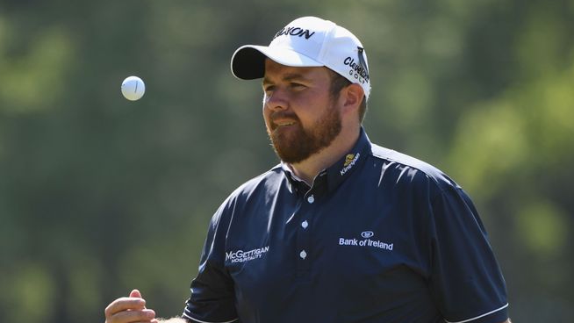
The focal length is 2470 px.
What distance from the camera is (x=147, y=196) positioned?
210 feet

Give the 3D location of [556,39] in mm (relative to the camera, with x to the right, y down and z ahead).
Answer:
(6645, -3025, 61003)

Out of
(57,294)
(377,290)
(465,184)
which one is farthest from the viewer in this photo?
(57,294)

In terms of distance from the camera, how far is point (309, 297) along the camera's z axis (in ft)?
28.9

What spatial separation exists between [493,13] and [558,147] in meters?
4.56

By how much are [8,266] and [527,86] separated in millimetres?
14424

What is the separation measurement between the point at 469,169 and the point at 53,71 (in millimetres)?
11117

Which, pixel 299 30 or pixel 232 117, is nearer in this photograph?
pixel 299 30

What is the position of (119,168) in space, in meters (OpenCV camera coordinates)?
(-4.27, 0.19, 63.00)

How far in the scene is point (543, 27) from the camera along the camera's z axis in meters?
61.1

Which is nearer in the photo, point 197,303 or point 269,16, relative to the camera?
point 197,303

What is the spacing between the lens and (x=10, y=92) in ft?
206

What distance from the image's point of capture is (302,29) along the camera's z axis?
9.70 meters

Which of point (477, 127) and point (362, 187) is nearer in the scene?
point (362, 187)

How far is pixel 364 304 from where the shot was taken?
8.68m

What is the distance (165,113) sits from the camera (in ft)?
209

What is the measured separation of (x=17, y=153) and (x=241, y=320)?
52499 mm

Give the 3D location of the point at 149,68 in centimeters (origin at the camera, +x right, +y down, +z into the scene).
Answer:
(-355, -242, 6379)

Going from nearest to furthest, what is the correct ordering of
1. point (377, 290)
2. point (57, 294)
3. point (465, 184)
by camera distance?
point (377, 290) → point (465, 184) → point (57, 294)

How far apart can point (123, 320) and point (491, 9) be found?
53.3 meters

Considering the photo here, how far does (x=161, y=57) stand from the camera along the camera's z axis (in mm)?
64483

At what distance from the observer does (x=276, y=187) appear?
9.62 meters

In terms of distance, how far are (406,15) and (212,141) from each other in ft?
20.3
